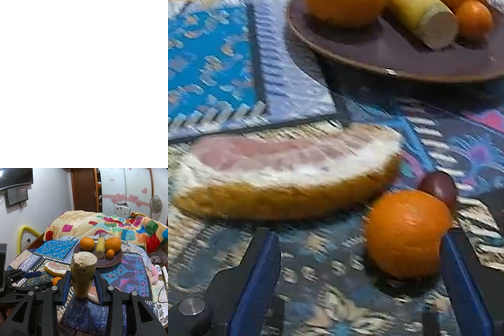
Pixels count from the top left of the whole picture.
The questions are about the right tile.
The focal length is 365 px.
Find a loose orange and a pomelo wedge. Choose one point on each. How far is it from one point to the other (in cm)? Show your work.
Loose orange: pixel (407, 233), depth ≈ 13.5 cm
Pomelo wedge: pixel (289, 172), depth ≈ 15.4 cm
Difference in the image plane ≈ 5.3 cm
Depth difference = 15.4 − 13.5 = 1.9 cm
Total distance = √(difference in the image plane² + depth difference²) = √(5.3² + 1.9²) = 5.6 cm
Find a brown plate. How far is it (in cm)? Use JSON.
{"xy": [396, 54], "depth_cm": 25.7}
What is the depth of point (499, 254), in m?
0.158
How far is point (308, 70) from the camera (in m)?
0.242
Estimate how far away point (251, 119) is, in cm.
20.7
